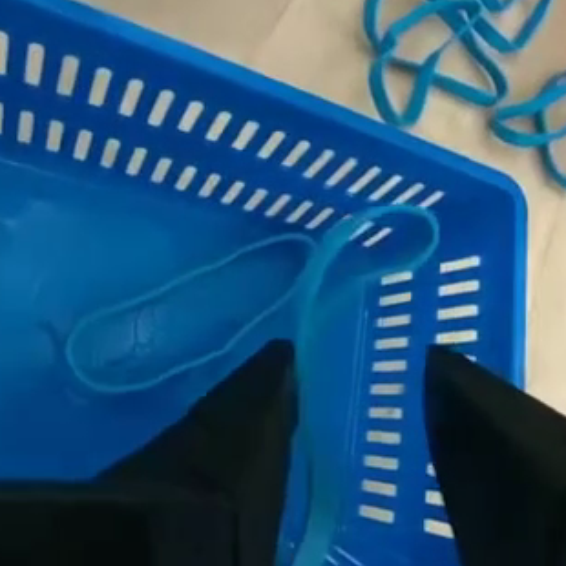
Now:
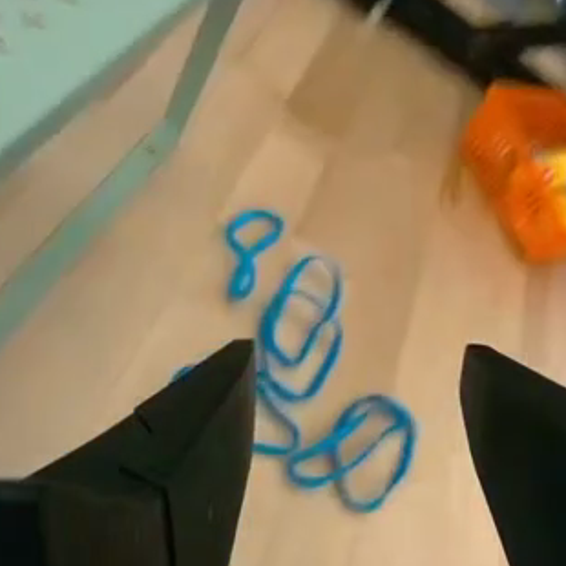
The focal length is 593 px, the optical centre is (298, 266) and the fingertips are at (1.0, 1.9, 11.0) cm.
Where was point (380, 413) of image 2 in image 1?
out of view
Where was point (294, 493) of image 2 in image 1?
[499, 147]
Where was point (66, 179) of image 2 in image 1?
out of view
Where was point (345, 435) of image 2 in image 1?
[552, 101]
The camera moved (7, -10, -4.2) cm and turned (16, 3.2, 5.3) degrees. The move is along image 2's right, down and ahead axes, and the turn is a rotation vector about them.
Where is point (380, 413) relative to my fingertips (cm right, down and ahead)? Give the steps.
Same point in image 1: out of view, so can't triangulate
Estimated depth ≈ 34.7 cm
Right of the camera = (x - centre x) × depth / focal length = (380 - 298) × 34.7 / 593 = 4.8 cm
Down from the camera = (y - centre y) × depth / focal length = (413 - 266) × 34.7 / 593 = 8.6 cm
From the fingertips = (right, down, depth) - fingertips = (4.8, 8.6, 34.7) - (1.0, 1.9, 11.0) = (3.8, 6.7, 23.7) cm
If I closed now, would that point be between the fingertips? no
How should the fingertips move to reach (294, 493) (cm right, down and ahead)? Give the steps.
Same point in image 1: (499, 147)
Lens distortion: small
Corrected for the turn = (499, 147) rotated by (-16, -3.2, -5.3) degrees = (455, 299)
Shift in y = 299 - 493 = -194 px
Pixels from centre = 299 - 266 = 33 px
Depth = (focal length × move down - pixels from centre × move ahead) / shift = (593 × (-10) - 33 × (-4.2)) / (-194) = (-5930 - (-138.6)) / (-194) = -5791.4 / (-194) = 29.9 cm
Right of the camera = (x - centre x) × depth / focal length = (294 - 298) × 29.9 / 593 = -0.2 cm
Down from the camera = (y - centre y) × depth / focal length = (493 - 266) × 29.9 / 593 = 11.4 cm
From the fingertips = (right, down, depth) - fingertips = (-0.2, 11.4, 29.9) - (1.0, 1.9, 11.0) = (-1.2, 9.5, 18.9) cm
If I closed now, would that point be between the fingertips? no
